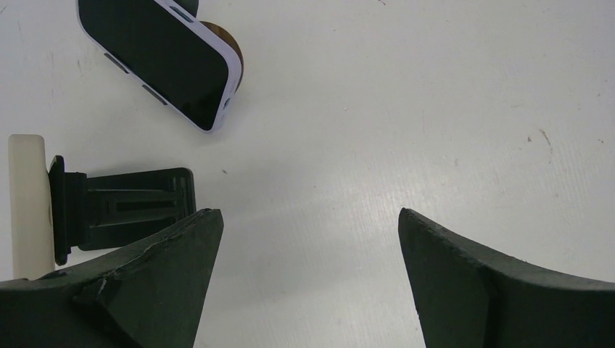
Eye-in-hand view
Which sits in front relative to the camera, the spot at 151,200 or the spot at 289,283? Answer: the spot at 151,200
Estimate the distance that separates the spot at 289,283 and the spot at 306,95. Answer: 186 millimeters
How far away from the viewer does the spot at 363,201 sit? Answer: 308 millimeters
